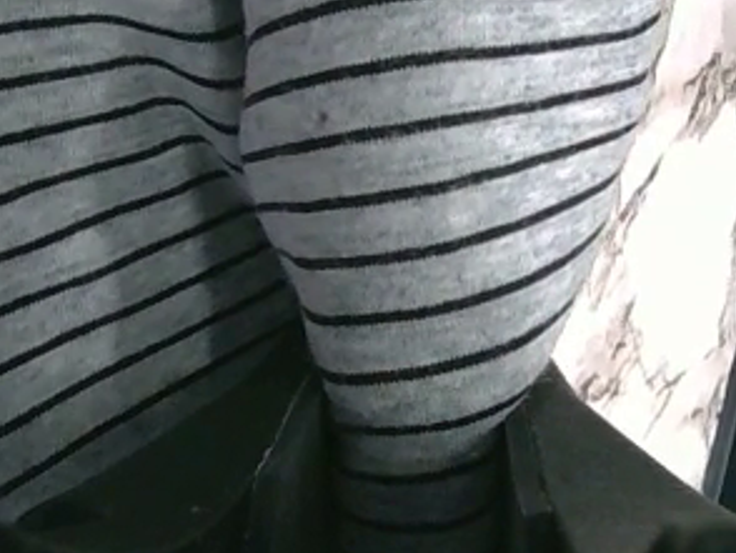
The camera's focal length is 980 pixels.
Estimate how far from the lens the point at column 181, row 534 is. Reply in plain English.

I'd estimate 6.7 cm.

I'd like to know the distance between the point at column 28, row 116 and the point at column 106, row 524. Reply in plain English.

5.1 cm

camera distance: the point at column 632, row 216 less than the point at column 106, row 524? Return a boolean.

False

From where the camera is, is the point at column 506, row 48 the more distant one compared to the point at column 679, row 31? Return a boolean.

False

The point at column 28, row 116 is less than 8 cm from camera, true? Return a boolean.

False

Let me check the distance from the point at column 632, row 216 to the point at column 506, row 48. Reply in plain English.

It's about 10.9 cm.

